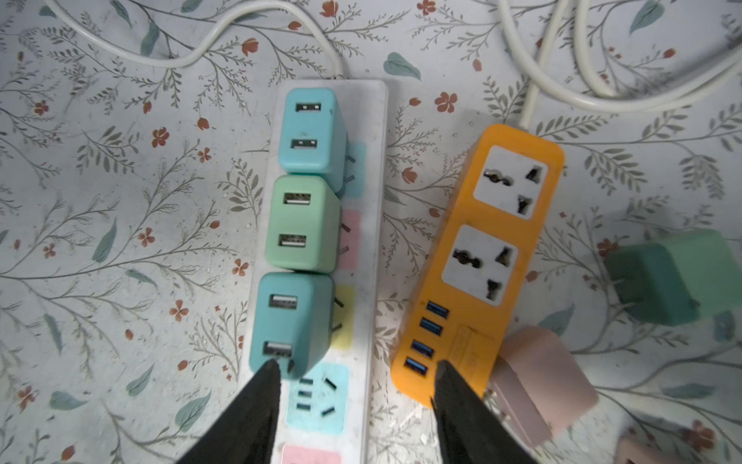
Q1. For someone opposite the camera, to bring the orange power strip @ (465, 295) closer to the teal plug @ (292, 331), should I say move it to your left or right?
A1. right

Q2. In image pixel coordinates, with x growing rightward, does the orange power strip @ (465, 295) have a larger x value than the white power strip @ (313, 439)?
A2. yes

